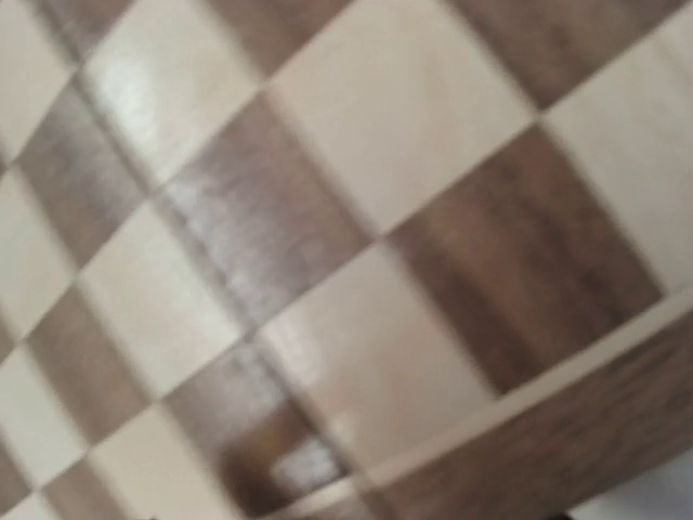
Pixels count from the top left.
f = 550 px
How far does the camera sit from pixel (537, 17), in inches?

2.7 inches.

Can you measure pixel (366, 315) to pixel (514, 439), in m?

0.030 metres.

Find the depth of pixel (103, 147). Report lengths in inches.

3.9 inches.

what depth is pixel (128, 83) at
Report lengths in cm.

9.5 centimetres.

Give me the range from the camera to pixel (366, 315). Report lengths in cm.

8.6 centimetres.

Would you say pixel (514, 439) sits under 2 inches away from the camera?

No.

